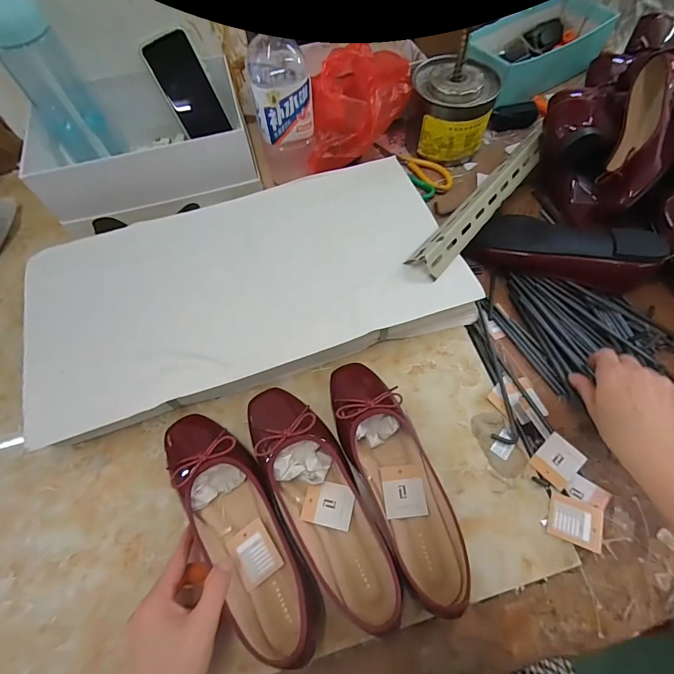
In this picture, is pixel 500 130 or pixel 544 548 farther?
pixel 500 130

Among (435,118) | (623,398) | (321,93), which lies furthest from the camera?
(435,118)

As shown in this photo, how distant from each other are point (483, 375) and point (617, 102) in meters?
0.490

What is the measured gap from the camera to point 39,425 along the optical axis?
1.333 ft

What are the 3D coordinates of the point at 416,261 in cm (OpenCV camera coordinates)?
(10.0, -9.5, 46.6)

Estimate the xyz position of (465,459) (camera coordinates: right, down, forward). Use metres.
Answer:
(0.146, 0.140, 0.421)

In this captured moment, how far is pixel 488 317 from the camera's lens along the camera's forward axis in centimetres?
49.9

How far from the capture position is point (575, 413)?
0.451 m

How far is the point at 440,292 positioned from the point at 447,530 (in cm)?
26.5

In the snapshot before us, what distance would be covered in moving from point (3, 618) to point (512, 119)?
98.3 cm

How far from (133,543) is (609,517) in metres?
0.510

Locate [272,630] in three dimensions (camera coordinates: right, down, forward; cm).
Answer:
(-6.1, 27.4, 34.5)

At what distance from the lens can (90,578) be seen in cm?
38.1

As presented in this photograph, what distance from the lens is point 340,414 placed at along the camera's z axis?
0.402 meters

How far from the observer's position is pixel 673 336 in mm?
499

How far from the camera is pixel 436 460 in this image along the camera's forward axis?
42.0 centimetres

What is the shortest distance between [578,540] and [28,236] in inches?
33.77

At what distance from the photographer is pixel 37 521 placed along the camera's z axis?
0.404 m

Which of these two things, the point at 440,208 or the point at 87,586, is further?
the point at 440,208

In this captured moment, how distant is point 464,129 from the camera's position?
59.1 centimetres

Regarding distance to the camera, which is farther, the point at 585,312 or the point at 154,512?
the point at 585,312

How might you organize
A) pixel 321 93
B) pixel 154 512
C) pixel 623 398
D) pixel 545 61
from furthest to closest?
pixel 545 61
pixel 321 93
pixel 154 512
pixel 623 398

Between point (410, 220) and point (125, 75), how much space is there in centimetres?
52.2
